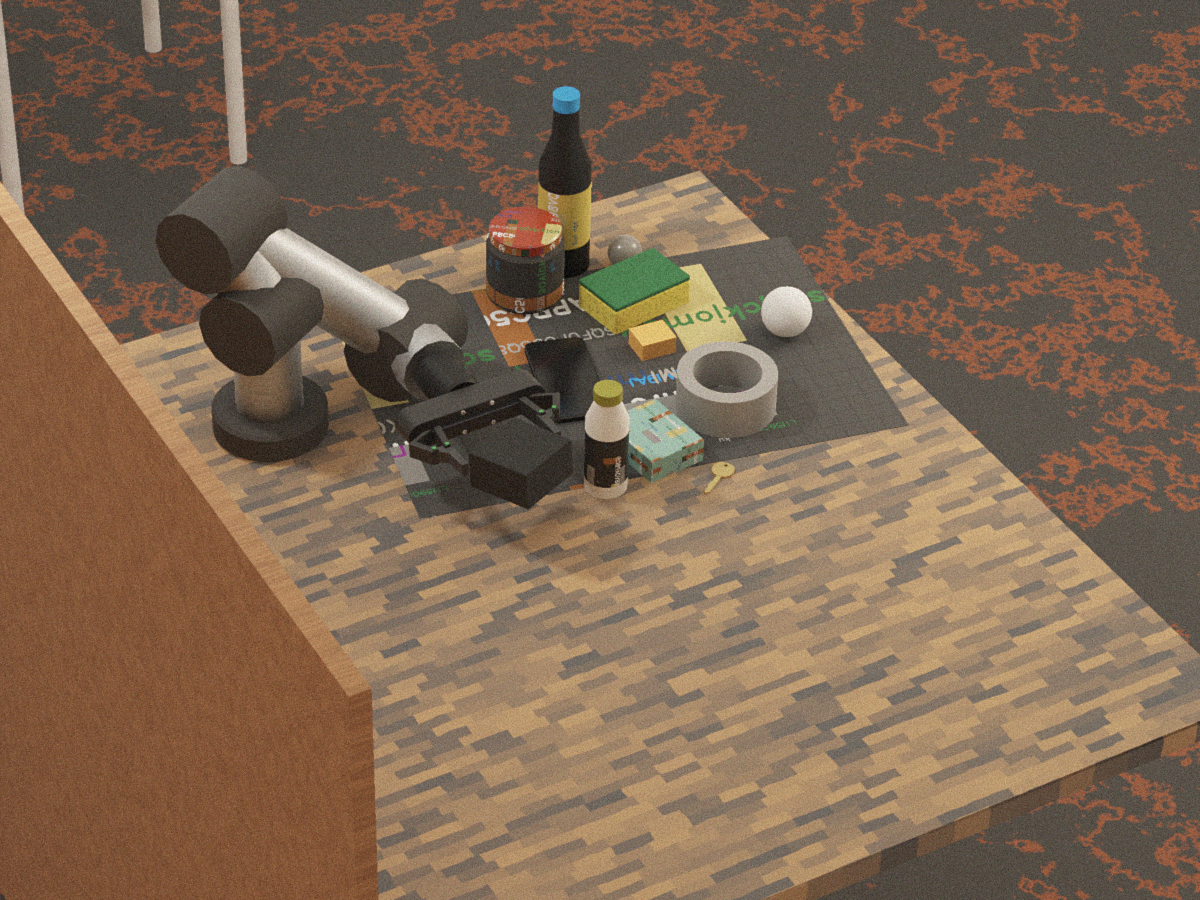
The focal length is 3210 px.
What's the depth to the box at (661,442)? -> around 3.4 meters
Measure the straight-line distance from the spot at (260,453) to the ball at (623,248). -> around 0.5 meters
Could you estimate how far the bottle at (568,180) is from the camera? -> around 3.6 meters
